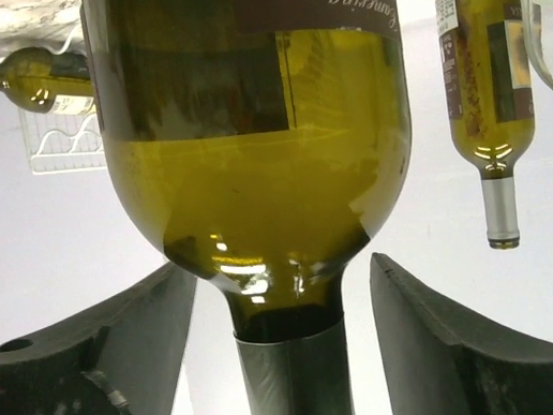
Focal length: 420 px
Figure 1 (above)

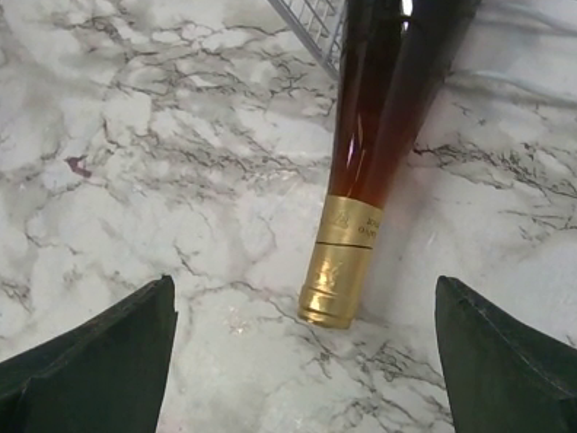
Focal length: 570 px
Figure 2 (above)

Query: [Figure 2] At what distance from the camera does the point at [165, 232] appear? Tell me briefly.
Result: The point at [165, 232] sits about 14.6 inches away.
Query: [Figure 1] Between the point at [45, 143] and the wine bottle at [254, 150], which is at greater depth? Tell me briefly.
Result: the point at [45, 143]
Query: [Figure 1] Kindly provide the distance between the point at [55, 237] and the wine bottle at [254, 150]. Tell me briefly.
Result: Approximately 27.5 inches.
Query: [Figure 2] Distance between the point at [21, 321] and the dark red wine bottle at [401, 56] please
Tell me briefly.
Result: Roughly 12.2 inches.
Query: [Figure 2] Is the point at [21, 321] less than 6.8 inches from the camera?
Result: no
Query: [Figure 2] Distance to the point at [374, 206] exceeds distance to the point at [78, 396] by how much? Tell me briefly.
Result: The point at [374, 206] is 7.1 inches farther back.
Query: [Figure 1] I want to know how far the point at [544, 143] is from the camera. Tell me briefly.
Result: Somewhere near 22.3 inches.
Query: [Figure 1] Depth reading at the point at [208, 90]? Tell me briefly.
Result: Around 3.3 inches.
